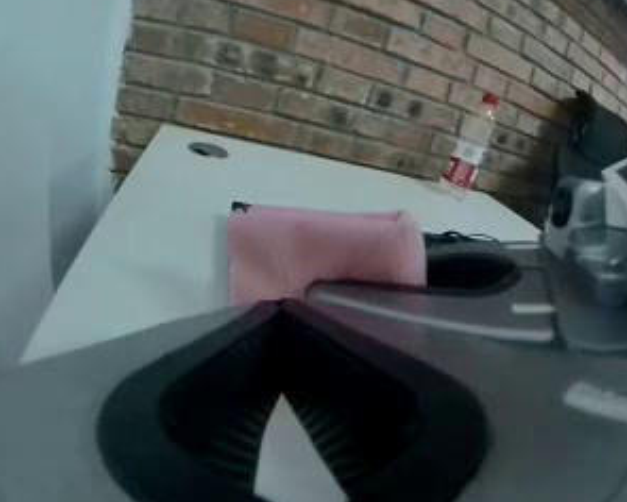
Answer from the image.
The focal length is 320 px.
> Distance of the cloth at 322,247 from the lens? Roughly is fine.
It's 15 cm away.
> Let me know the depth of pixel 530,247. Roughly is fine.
15 cm, roughly.
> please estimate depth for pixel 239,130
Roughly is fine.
Approximately 55 cm.
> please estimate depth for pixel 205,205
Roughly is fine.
About 34 cm from the camera.
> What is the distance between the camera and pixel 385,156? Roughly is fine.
Estimated at 67 cm.
